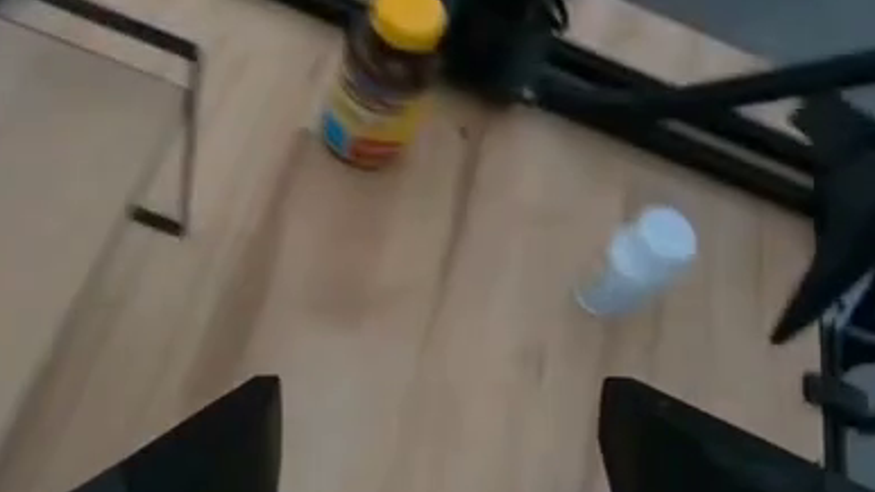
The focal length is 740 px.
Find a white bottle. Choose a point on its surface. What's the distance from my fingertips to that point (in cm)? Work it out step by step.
Where the fingertips would meet: pixel (451, 416), depth ≈ 11.0 cm
White bottle: pixel (653, 246), depth ≈ 50.1 cm
Ahead = object depth - fingertip depth = 50.1 - 11.0 = 39.1 cm
Right of the fingertips ≈ 17.5 cm
Down from the fingertips ≈ -4.8 cm
Straight-line distance = sqrt(ahead^2 + right^2 + down^2) = sqrt(39.1^2 + 17.5^2 + (-4.8)^2) = 43.1 cm
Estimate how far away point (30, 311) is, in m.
0.32
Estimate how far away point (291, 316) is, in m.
0.51
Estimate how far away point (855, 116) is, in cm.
31.6
